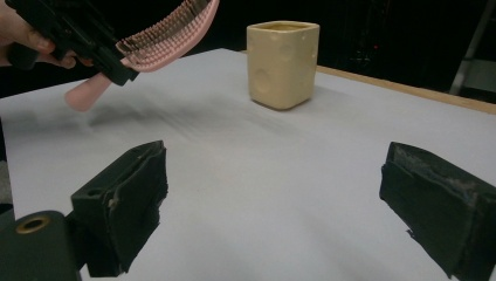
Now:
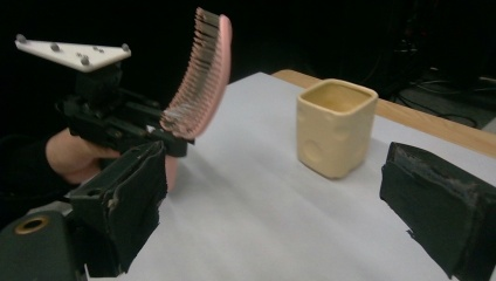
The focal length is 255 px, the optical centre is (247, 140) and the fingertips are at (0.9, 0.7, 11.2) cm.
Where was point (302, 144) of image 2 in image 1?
[252, 77]
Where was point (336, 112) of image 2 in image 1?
[280, 31]
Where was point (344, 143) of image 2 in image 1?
[289, 64]
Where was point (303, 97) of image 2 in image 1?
[252, 27]
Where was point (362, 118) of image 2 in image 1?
[304, 41]
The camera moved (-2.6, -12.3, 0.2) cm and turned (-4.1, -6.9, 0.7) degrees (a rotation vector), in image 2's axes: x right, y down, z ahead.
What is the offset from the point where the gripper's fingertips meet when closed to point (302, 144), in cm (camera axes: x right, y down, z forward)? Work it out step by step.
In image 1: (252, 77)
Lens distortion: small
Corrected for the turn = (252, 77) rotated by (4.1, 6.9, -0.7) degrees = (282, 56)
Disparity in y = 56 - 144 = -88 px
Pixels from centre = 56 - 140 = -84 px
Depth = (focal length * move down - pixels from centre * move ahead) / disparity = (255 * (-12.3) - (-84) * 0.2) / (-88) = (-3136.5 - (-16.8)) / (-88) = -3119.7 / (-88) = 35.5 cm
Right of the camera = (x - centre x) * depth / focal length = (302 - 247) * 35.5 / 255 = 7.7 cm
Down from the camera = (y - centre y) * depth / focal length = (144 - 140) * 35.5 / 255 = 0.6 cm
From the fingertips = (right, down, depth) - fingertips = (7.7, 0.6, 35.5) - (0.9, 0.7, 11.2) = (6.8, -0.1, 24.3) cm
Between the fingers? no
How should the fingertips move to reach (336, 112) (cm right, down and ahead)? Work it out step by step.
In image 1: (280, 31)
Lens distortion: small
Corrected for the turn = (280, 31) rotated by (4.1, 6.9, -0.7) degrees = (312, 5)
Disparity in y = 5 - 112 = -107 px
Pixels from centre = 5 - 140 = -135 px
Depth = (focal length * move down - pixels from centre * move ahead) / disparity = (255 * (-12.3) - (-135) * 0.2) / (-107) = (-3136.5 - (-27)) / (-107) = -3109.5 / (-107) = 29.1 cm
Right of the camera = (x - centre x) * depth / focal length = (336 - 247) * 29.1 / 255 = 10.2 cm
Down from the camera = (y - centre y) * depth / focal length = (112 - 140) * 29.1 / 255 = -3.2 cm
From the fingertips = (right, down, depth) - fingertips = (10.2, -3.2, 29.1) - (0.9, 0.7, 11.2) = (9.3, -3.9, 17.9) cm
Between the fingers? no
